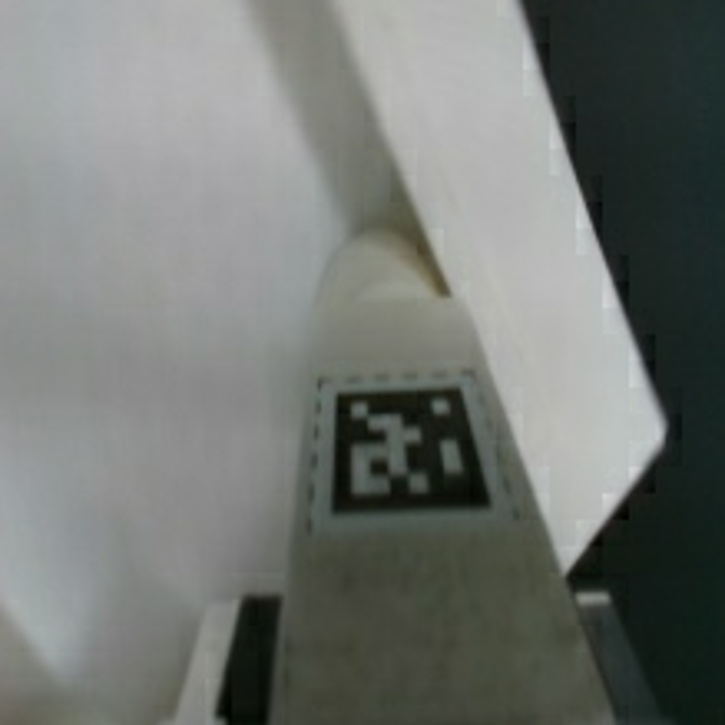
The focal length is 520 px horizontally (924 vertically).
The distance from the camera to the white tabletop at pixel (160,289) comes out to 0.128 m.
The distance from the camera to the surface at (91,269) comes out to 0.126 m.
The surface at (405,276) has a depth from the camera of 0.110 m.
